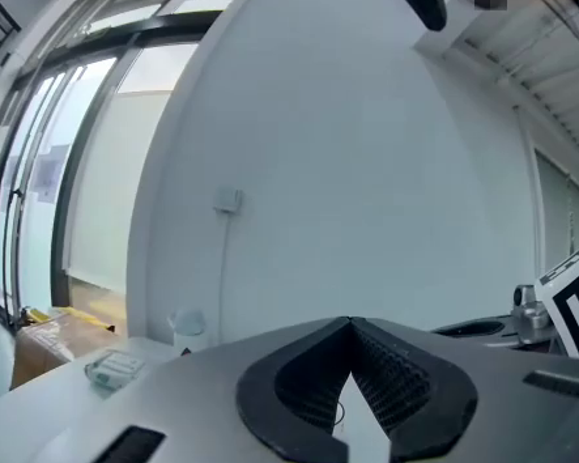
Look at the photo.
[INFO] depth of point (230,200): 68.5 centimeters
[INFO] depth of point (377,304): 67.4 centimeters
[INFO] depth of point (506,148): 72.3 centimeters
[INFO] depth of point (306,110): 73.1 centimeters
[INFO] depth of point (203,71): 74.6 centimeters
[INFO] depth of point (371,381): 8.0 centimeters
